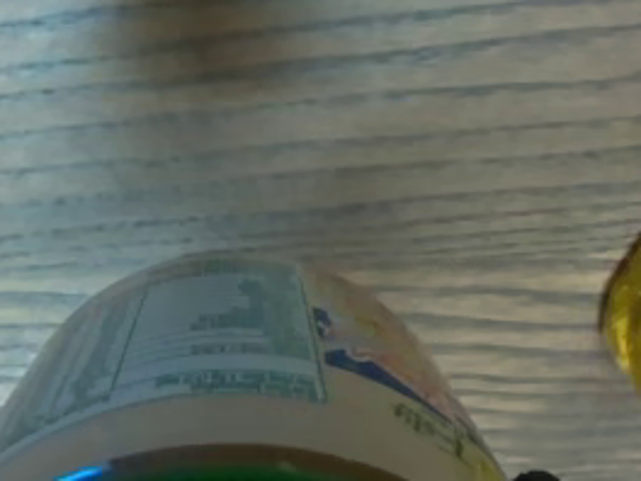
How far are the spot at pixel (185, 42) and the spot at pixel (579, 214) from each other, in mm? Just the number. 109
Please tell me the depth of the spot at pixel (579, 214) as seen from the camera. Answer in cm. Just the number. 21.0
